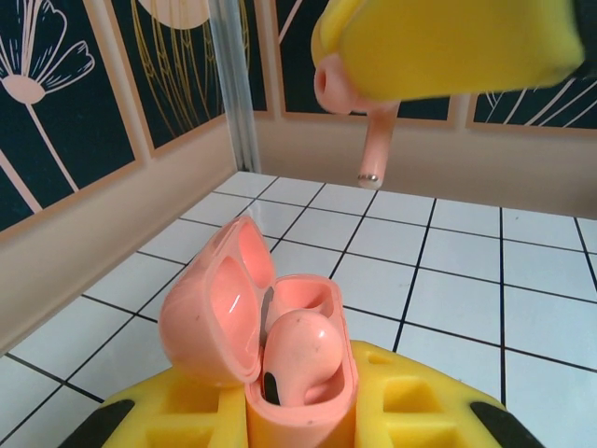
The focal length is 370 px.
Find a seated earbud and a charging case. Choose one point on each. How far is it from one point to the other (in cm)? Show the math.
Seated earbud: pixel (297, 347), depth ≈ 6.6 cm
Charging case: pixel (300, 427), depth ≈ 6.0 cm
Difference in the image plane ≈ 1.1 cm
Depth difference = 6.6 - 6.0 = 0.6 cm
Distance = sqrt(difference in the image plane^2 + depth difference^2) = sqrt(1.1^2 + 0.6^2) = 1.3 cm
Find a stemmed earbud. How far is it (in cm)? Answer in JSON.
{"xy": [371, 140], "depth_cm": 8.2}
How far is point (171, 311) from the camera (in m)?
0.060
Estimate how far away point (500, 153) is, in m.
0.617
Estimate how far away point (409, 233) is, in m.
0.545
